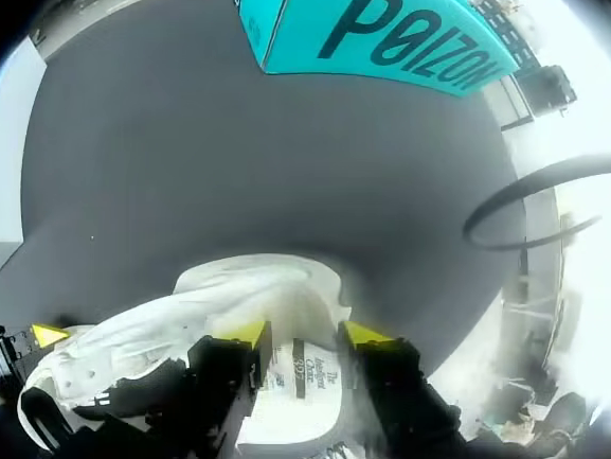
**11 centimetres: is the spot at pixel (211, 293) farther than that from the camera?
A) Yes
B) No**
A)

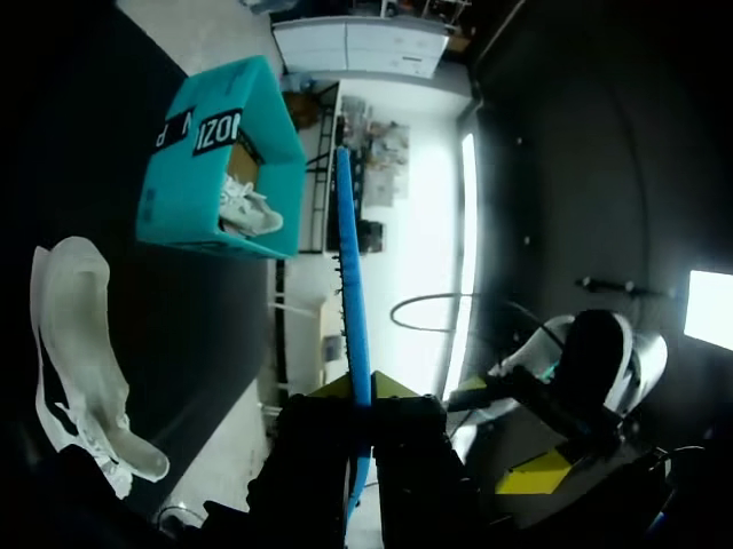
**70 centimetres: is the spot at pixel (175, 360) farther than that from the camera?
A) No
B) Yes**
A)

